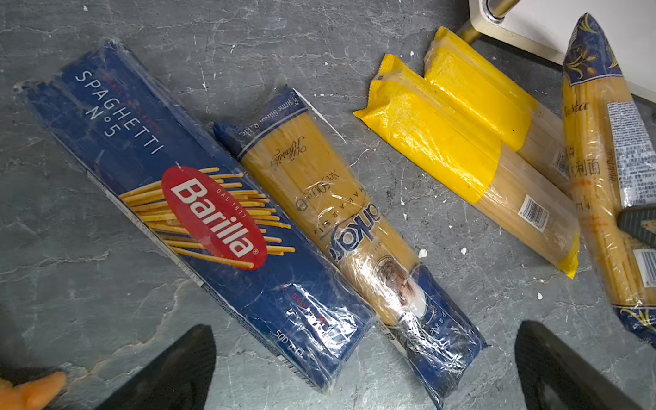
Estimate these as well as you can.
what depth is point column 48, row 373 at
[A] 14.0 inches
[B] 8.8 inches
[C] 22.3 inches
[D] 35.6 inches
B
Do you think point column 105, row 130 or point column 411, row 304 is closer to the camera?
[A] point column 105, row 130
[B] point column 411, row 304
A
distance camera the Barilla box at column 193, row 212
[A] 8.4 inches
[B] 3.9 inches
A
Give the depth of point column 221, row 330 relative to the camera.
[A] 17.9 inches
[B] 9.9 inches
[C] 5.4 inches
B
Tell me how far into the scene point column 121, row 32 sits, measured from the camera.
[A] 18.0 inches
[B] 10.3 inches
B
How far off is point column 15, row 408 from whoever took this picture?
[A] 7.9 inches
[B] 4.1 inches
A
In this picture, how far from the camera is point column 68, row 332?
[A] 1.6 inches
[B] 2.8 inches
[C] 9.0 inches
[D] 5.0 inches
C
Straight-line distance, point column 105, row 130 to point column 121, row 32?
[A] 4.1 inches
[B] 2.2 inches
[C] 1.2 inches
A
